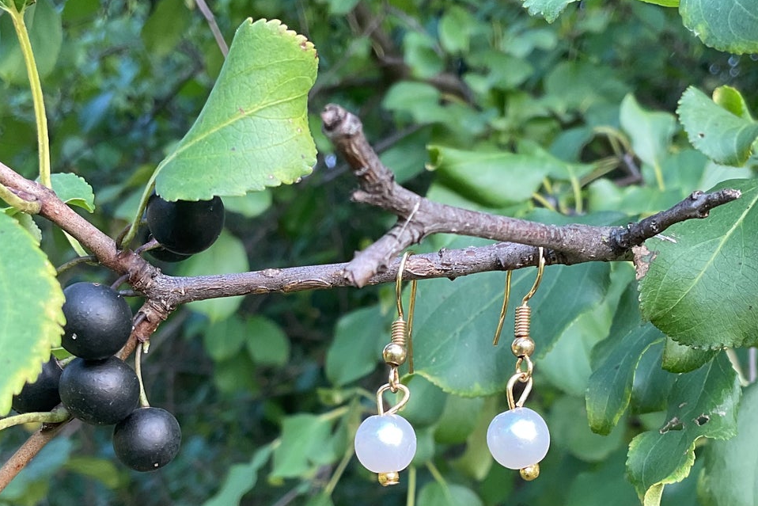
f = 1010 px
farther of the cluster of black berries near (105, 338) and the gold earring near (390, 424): The gold earring
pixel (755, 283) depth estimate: 12 cm
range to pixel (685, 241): 13 cm
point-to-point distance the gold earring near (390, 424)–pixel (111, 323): 4 cm
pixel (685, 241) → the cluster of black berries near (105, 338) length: 7 cm
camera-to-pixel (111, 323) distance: 12 cm
